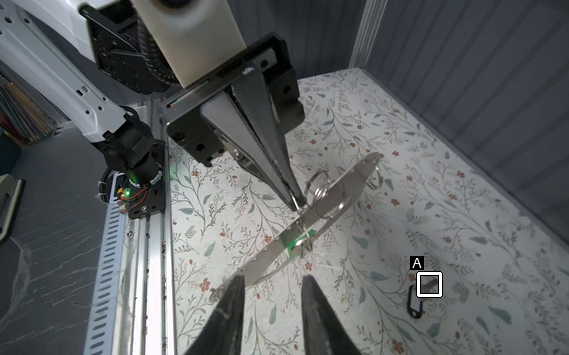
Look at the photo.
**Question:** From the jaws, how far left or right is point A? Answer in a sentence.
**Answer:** In the left-right direction, point A is displaced from the claw by 27.2 cm to the right.

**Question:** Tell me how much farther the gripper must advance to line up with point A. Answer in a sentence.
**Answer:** Ignoring sideways offset, point A is ahead of the fingertips along the tool axis by 16.2 cm.

